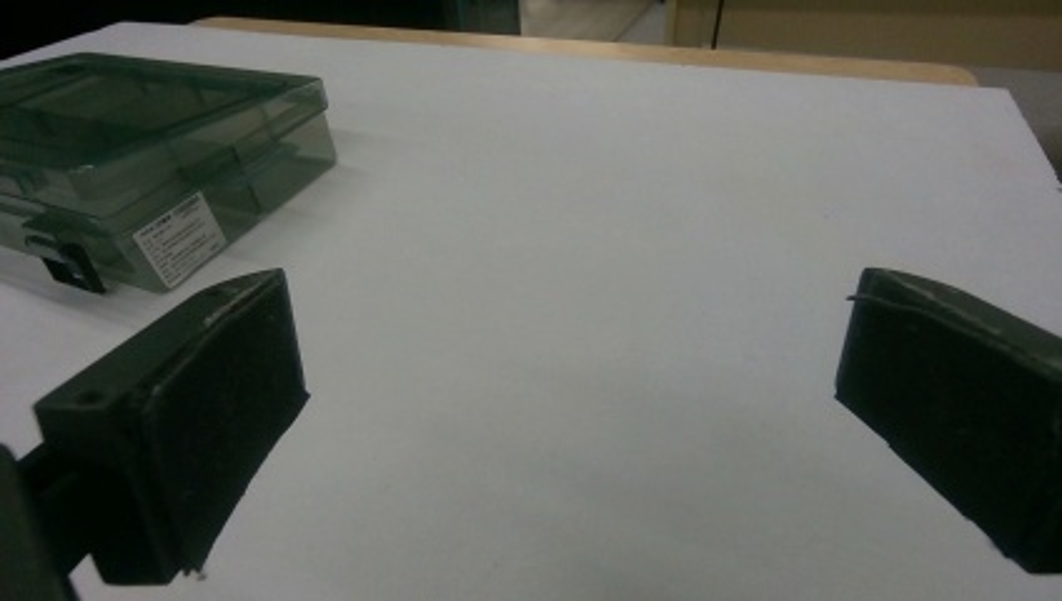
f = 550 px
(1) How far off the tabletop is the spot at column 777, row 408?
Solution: It's 0.0 centimeters up.
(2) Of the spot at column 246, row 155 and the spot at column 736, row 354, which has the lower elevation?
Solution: It's the spot at column 736, row 354.
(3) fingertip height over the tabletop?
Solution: I'd estimate 6.6 centimeters.
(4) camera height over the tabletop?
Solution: It's 14.7 centimeters up.
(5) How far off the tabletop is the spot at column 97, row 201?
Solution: It's 4.3 centimeters up.
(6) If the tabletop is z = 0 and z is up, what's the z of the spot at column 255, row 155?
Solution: It's 3.3 centimeters up.
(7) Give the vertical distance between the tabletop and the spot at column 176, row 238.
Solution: It's 2.2 centimeters up.
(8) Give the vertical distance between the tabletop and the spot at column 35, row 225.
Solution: Its height is 3.6 centimeters.
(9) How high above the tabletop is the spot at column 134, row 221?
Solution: Its height is 3.8 centimeters.
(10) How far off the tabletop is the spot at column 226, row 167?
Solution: Its height is 3.6 centimeters.
